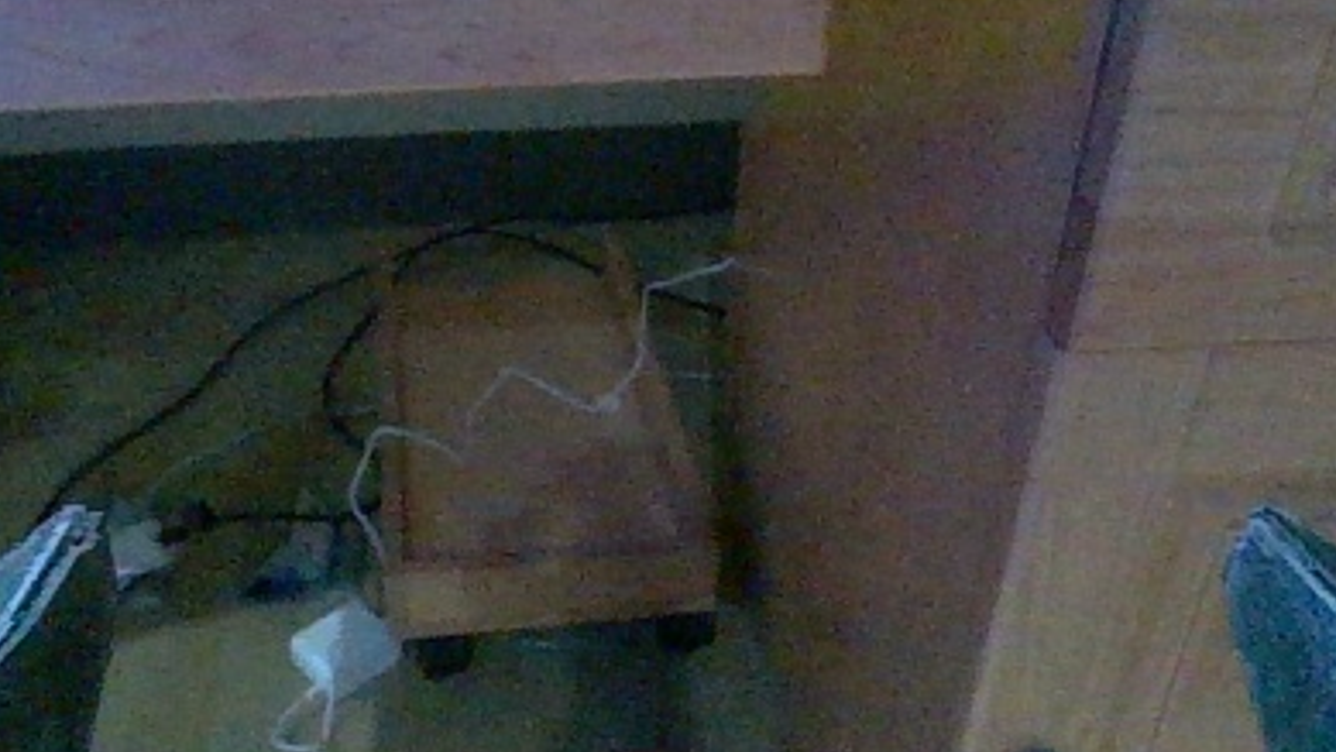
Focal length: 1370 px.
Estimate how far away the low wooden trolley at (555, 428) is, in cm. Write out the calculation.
Physical span ≈ 24.3 cm
Edge pixels: (383, 443), (680, 418)
Span in pixels = √((680 − 383)² + (443 − 418)²) = 298 px
Distance from the camera = focal length × physical span ÷ span in pixels = 1370 × 24.3 ÷ 298 = 111.7 cm
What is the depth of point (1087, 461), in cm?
51.3
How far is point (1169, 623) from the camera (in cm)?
56.1
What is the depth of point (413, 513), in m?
1.047
